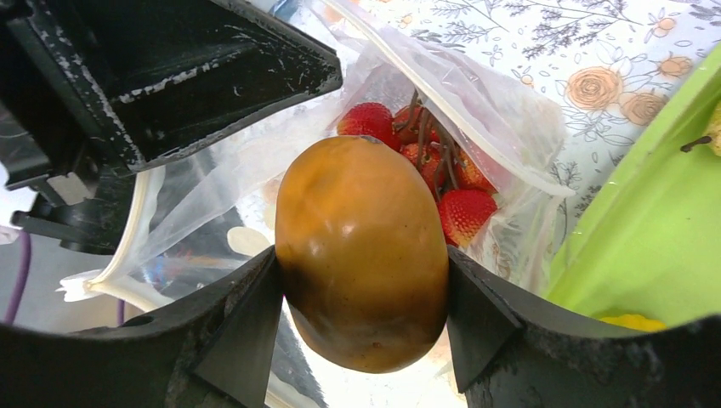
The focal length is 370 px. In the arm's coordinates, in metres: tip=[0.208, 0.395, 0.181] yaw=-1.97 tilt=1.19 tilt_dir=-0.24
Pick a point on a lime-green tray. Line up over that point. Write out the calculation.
Lime-green tray: pixel (637, 261)
Spot straight below the gripper: (362, 253)
Offset right in the picture ≈ 0.136 m
Offset up in the picture ≈ 0.011 m (measured parallel to the ground, though from here the point appears below the landing spot)
Picture right, in the arm's axes = (cos(yaw), sin(yaw)) = (cos(-1.97), sin(-1.97)) = (-0.389, -0.921)
Picture up, in the arm's axes = (-sin(yaw), cos(yaw)) = (0.921, -0.389)
Move = offset right * picture right + offset up * picture up = 0.136 * (-0.389, -0.921) + 0.011 * (0.921, -0.389) = (-0.043, -0.130) m
Goal = tip + move = (0.208, 0.395) + (-0.043, -0.130) = (0.165, 0.265) m
Length of the move = sqrt((-0.043)^2 + (-0.130)^2) = 0.137 m
Lined up before moving (within 0.02 m)? 0.137 >= 0.02, so no
